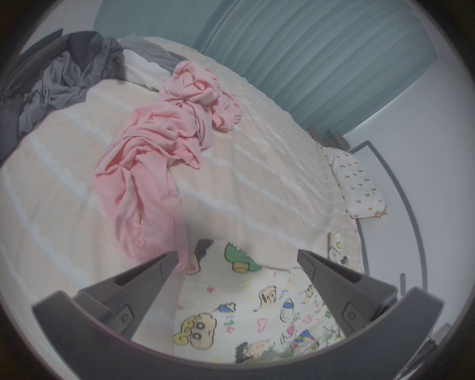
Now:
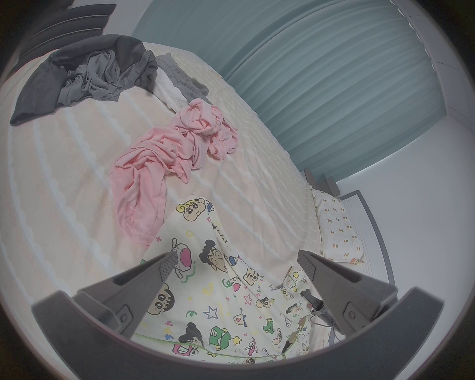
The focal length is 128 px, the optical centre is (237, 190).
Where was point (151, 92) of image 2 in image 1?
[124, 79]
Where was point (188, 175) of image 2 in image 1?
[198, 158]
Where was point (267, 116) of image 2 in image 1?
[257, 80]
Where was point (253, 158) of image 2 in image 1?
[261, 124]
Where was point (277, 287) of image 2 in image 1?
hidden
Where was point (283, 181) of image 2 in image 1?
[296, 144]
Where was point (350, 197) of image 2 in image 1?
[361, 149]
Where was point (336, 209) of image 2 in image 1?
[350, 163]
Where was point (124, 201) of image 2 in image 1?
[122, 220]
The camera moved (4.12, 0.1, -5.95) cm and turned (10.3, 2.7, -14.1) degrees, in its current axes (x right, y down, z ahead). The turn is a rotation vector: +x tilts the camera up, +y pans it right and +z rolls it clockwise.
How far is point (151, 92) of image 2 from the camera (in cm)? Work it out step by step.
Same point in image 1: (124, 79)
Lens distortion: too large to triangulate
Depth: about 26.9 cm
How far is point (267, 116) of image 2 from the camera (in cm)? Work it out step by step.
Same point in image 1: (257, 80)
Lens distortion: too large to triangulate
Depth: about 113.5 cm
